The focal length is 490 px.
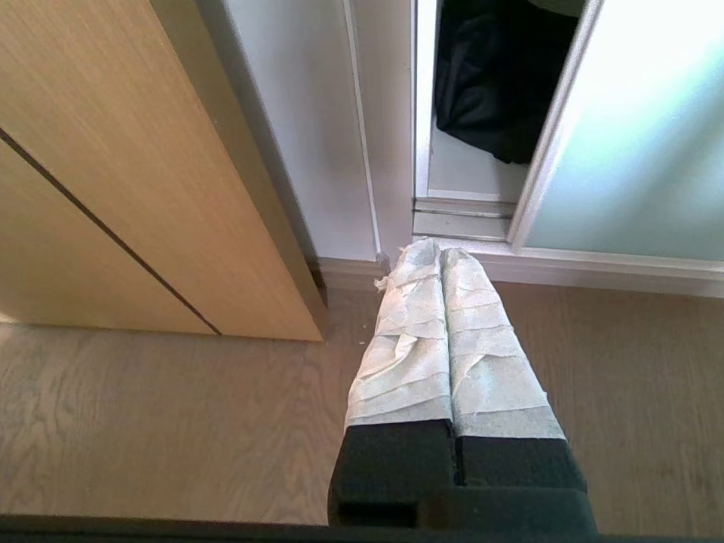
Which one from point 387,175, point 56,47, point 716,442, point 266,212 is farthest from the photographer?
point 716,442

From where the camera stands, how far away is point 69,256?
0.53 metres

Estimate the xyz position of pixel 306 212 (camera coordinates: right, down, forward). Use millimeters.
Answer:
(-68, -74, 618)

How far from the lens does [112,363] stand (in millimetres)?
761

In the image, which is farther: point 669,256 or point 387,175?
point 669,256

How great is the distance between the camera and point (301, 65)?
41.7 cm

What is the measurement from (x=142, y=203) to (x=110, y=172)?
0.04 metres

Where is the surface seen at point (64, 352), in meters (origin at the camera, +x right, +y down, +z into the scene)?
(-0.456, 0.125, 0.773)

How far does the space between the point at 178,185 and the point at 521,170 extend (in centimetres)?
55.7

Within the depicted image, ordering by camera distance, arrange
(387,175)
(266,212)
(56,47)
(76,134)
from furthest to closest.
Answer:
(387,175) > (266,212) > (76,134) > (56,47)

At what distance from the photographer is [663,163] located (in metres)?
0.51

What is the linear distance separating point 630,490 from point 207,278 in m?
0.61

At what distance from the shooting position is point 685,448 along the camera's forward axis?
645 millimetres

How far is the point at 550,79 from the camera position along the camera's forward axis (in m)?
0.73

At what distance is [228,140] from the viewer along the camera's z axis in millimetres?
350

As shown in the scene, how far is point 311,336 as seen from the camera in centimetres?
71.9

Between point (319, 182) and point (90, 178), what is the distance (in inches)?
9.31

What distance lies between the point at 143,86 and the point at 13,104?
9.8 cm

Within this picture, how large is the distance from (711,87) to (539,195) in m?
0.21

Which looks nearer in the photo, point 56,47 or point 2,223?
point 56,47

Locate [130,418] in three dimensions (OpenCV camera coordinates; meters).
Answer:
(-0.335, 0.213, 0.723)

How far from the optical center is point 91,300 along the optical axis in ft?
2.13

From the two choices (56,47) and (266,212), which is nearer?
(56,47)
